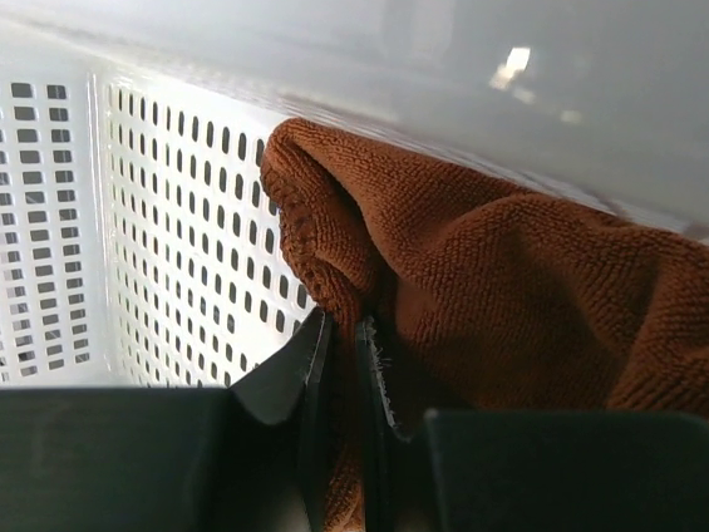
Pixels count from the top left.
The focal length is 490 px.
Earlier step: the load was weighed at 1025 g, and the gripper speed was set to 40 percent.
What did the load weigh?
1025 g.
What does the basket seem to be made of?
White plastic.
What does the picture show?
A dark gripper closes around a fold of brown cloth in a white plastic basket with holes in its sides.
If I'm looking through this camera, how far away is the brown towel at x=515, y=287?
5 inches
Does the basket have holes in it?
Yes, its sides have rows of small holes.
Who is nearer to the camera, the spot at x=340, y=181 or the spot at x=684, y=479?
the spot at x=684, y=479
